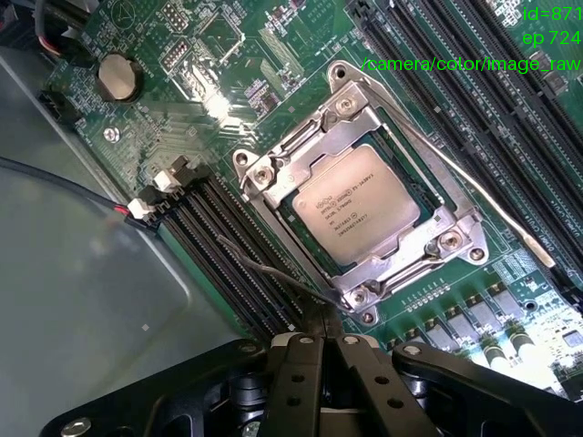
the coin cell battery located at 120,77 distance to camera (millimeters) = 165
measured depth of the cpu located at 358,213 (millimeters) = 152
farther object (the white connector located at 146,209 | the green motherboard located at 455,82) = white connector
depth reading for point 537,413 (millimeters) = 74
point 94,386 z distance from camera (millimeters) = 121
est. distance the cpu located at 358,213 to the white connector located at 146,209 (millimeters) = 97
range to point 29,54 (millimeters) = 186
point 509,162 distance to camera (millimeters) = 138
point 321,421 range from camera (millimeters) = 80
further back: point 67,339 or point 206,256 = point 206,256
